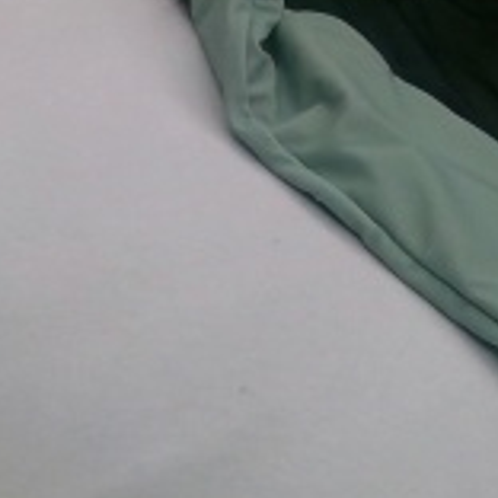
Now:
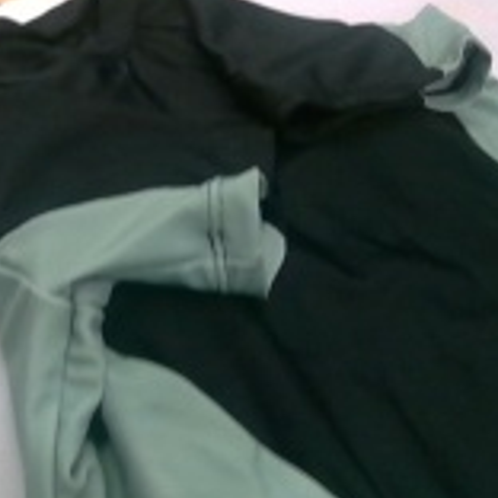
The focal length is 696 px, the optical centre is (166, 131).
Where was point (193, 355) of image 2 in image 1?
[346, 13]
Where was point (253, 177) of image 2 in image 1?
out of view
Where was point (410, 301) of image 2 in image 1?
out of view
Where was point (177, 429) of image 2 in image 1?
[334, 41]
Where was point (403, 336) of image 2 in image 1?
out of view
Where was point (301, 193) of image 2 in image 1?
out of view
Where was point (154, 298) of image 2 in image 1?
out of view
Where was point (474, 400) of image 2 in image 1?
out of view
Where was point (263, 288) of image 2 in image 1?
out of view
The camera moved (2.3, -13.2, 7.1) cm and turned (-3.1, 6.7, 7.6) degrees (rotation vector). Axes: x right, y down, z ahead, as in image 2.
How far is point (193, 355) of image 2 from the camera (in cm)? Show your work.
Same point in image 1: (346, 13)
Lens distortion: small
Without the rotation = (346, 13) rotated by (3.1, -6.7, -7.6) degrees = (244, -40)
Disparity in y = -40 - 355 = -395 px
Pixels from centre = -40 - 131 = -171 px
Depth = (focal length * move down - pixels from centre * move ahead) / disparity = (696 * (-13.2) - (-171) * 7.1) / (-395) = (-9187.2 - (-1214.1)) / (-395) = -7973.1 / (-395) = 20.2 cm
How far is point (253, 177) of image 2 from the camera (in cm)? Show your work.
Same point in image 1: out of view, so can't triangulate
Depth by eye ≈ 20.6 cm
